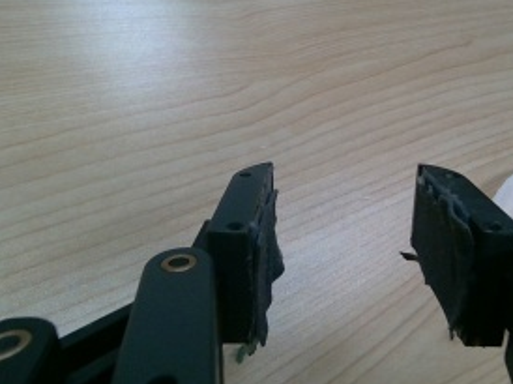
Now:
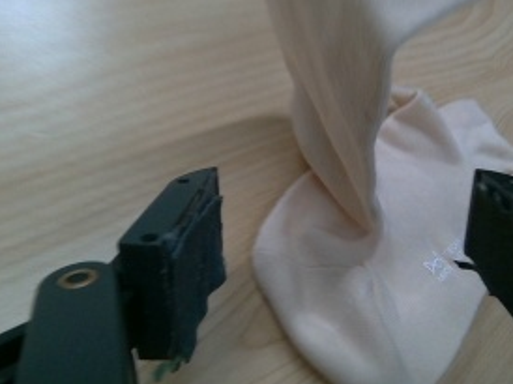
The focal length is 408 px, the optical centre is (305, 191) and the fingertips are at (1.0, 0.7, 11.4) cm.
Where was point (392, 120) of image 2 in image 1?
out of view
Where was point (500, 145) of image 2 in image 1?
out of view
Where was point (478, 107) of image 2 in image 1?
out of view
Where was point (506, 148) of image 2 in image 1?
out of view
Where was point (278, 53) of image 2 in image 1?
[443, 74]
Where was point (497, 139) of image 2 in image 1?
out of view
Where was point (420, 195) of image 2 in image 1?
out of view
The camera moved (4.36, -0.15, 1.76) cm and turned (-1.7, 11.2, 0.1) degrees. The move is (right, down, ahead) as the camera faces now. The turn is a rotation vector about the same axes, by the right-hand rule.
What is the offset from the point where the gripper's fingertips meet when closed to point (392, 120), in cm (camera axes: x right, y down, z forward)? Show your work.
In image 1: out of view, so can't triangulate
Estimated depth ≈ 20.5 cm
Right of the camera = (x − centre x) × depth / focal length = (392 − 305) × 20.5 / 408 = 4.4 cm
Down from the camera = (y − centre y) × depth / focal length = (120 − 191) × 20.5 / 408 = -3.6 cm
Offset = (right, down, depth) − fingertips = (4.4, -3.6, 20.5) − (1.0, 0.7, 11.4) = (3.4, -4.3, 9.1) cm
Between the fingers? no
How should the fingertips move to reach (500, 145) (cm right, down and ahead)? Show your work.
In image 1: out of view, so can't triangulate
Estimated depth ≈ 22.7 cm
Right of the camera = (x − centre x) × depth / focal length = (500 − 305) × 22.7 / 408 = 10.8 cm
Down from the camera = (y − centre y) × depth / focal length = (145 − 191) × 22.7 / 408 = -2.6 cm
Offset = (right, down, depth) − fingertips = (10.8, -2.6, 22.7) − (1.0, 0.7, 11.4) = (9.8, -3.3, 11.3) cm
Between the fingers? no
